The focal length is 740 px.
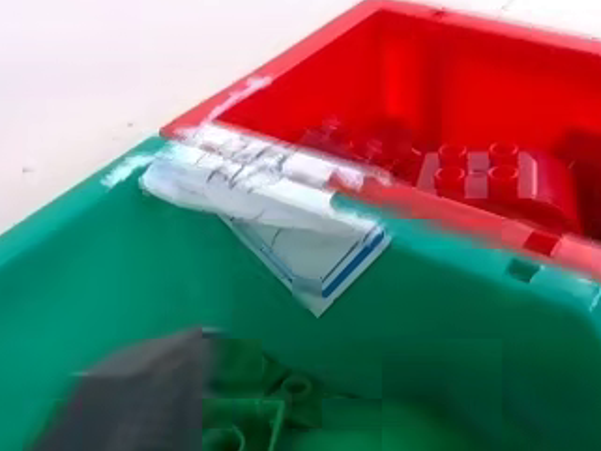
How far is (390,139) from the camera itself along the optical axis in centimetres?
28.7

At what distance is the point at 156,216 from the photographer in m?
0.221

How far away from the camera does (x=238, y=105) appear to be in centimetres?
24.8

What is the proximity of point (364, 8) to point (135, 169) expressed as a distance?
0.130 m

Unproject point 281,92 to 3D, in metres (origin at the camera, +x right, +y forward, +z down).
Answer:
(-0.006, 0.264, -0.045)

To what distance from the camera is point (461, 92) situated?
29.1cm

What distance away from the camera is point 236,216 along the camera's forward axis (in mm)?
208

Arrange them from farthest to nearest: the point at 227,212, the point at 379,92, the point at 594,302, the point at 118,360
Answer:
the point at 379,92
the point at 227,212
the point at 594,302
the point at 118,360

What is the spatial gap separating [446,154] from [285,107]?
0.193 feet

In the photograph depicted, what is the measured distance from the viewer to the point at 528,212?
0.732 ft

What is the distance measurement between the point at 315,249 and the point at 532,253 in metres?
0.058

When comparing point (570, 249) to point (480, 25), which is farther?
point (480, 25)

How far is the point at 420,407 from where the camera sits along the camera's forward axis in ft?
0.650

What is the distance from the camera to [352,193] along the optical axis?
0.650 feet

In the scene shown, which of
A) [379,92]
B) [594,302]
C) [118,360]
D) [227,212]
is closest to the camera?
[118,360]

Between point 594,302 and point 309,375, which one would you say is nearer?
point 594,302

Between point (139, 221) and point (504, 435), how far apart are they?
0.387ft

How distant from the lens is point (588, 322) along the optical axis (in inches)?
6.03

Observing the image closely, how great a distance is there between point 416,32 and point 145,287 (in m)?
0.147

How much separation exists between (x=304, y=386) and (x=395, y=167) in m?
0.085

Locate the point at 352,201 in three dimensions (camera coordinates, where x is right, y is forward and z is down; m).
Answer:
(0.014, 0.195, -0.006)

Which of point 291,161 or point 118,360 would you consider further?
point 291,161

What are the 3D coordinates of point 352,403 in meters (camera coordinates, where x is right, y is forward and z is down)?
(0.015, 0.207, 0.051)
